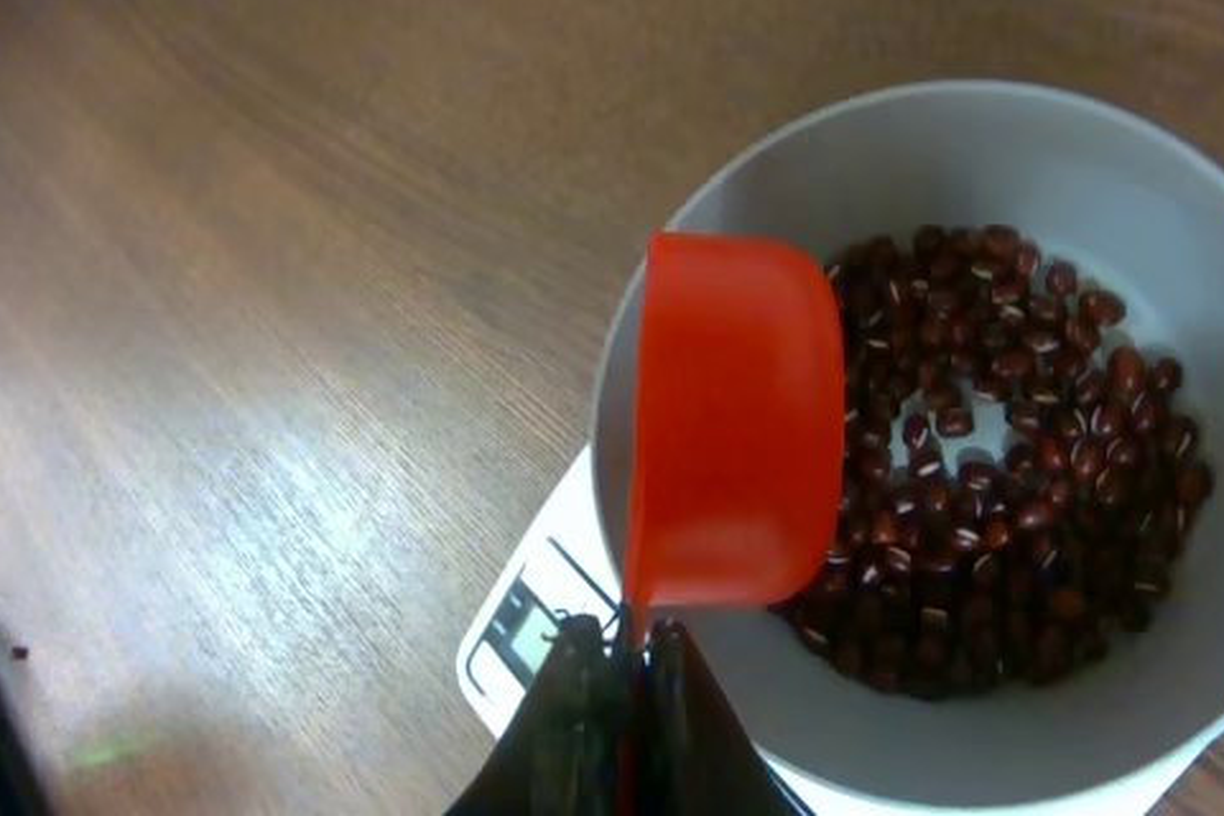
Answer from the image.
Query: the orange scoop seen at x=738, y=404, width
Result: 2.7 cm
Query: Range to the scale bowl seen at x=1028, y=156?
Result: 14.9 cm
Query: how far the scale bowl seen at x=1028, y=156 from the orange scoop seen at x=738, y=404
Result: 8.2 cm
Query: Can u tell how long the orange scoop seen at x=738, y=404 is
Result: 5.1 cm
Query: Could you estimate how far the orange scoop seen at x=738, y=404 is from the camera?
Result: 10.8 cm
